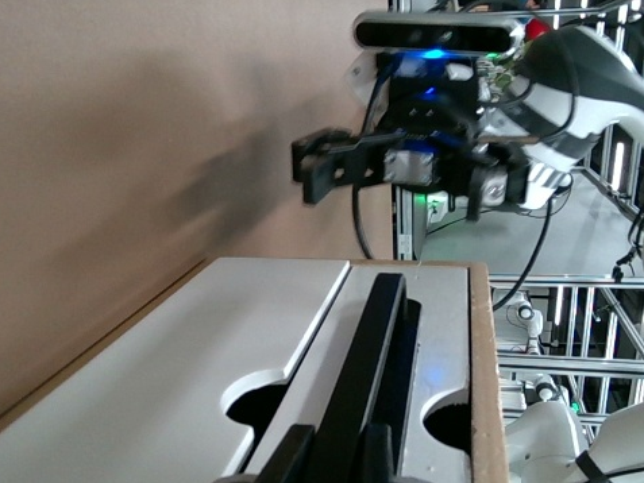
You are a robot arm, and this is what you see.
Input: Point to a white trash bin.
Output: No white trash bin in view
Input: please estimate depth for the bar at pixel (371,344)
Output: 20.5 cm
